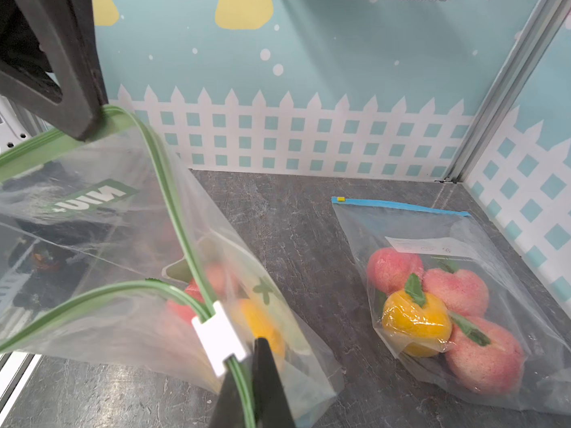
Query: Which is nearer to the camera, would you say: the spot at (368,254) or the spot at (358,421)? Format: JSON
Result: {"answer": "spot at (358,421)"}
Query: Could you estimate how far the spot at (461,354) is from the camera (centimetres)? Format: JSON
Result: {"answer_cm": 33}
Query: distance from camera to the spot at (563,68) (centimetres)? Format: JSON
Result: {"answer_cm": 51}
